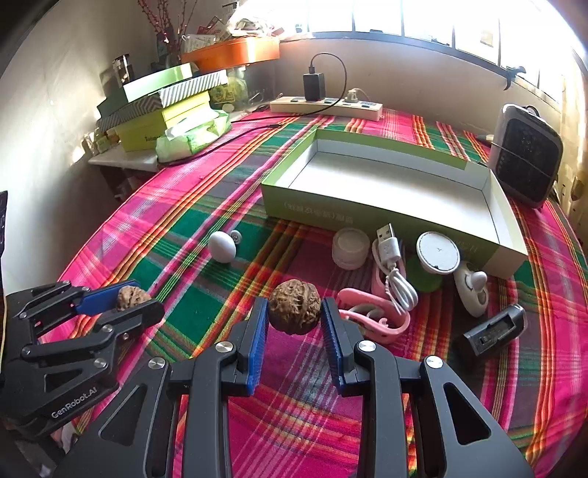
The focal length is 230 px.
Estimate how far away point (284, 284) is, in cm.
11.8
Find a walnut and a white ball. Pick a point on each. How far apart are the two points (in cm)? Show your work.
Walnut: at (294, 302), depth ~ 10.6 cm
White ball: at (221, 244), depth ~ 16.5 cm
Gap across the image ~ 6.1 cm
Depth gap = 16.5 - 10.6 = 5.9 cm
Straight-line distance = sqrt(gap across the image**2 + depth gap**2) = sqrt(6.1**2 + 5.9**2) = 8.5 cm
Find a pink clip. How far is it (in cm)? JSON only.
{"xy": [384, 331], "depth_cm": 11.3}
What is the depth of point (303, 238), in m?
0.188
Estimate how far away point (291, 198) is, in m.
0.182
